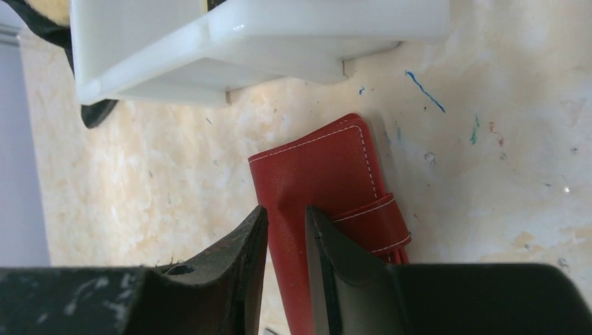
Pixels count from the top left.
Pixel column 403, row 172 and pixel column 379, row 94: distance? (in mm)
38

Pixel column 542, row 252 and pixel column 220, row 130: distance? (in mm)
189

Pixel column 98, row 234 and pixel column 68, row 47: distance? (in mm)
237

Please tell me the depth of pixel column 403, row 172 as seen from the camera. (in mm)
135

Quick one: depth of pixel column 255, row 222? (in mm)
118

